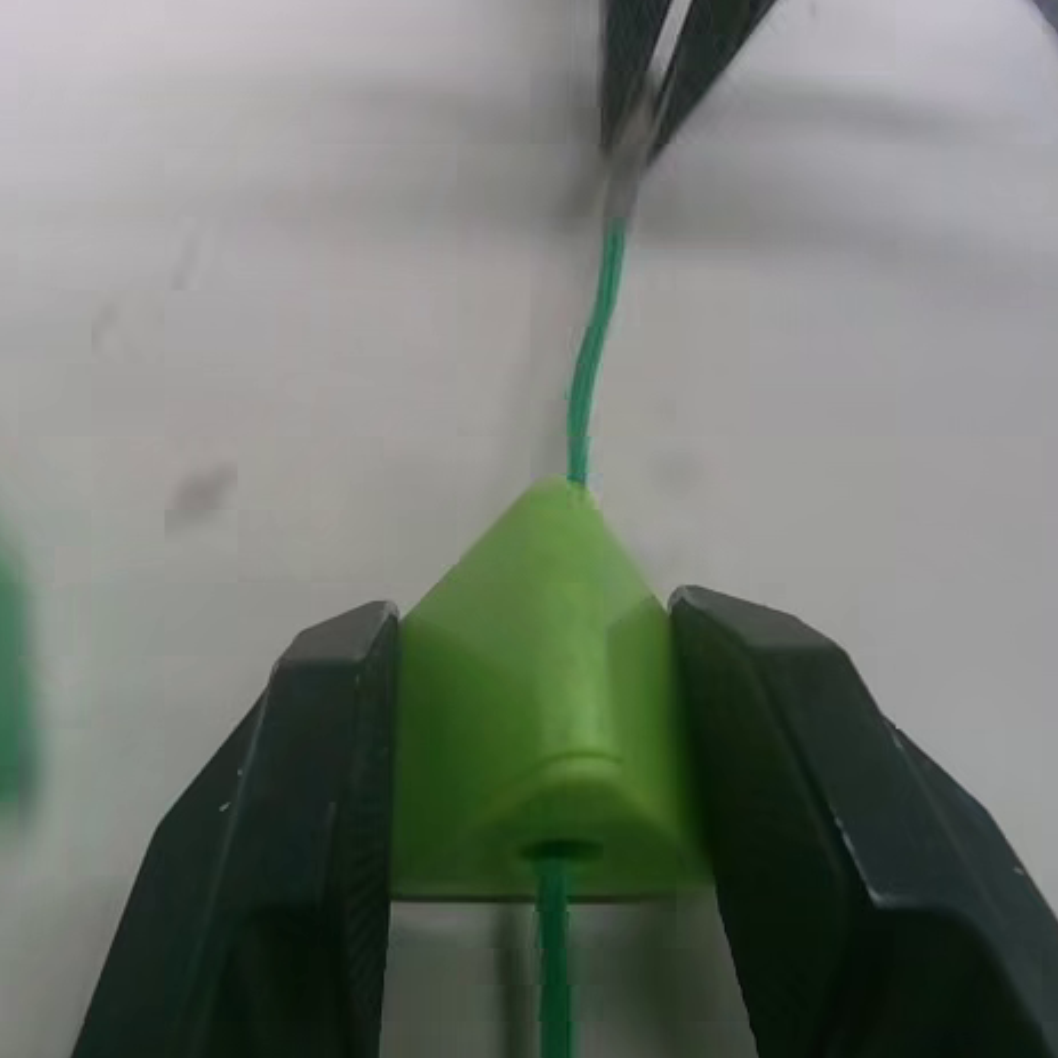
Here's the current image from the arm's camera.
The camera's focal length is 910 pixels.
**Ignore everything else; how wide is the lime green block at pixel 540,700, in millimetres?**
Best guess: 26 millimetres.

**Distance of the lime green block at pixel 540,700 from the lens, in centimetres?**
Depth: 7.3 centimetres.

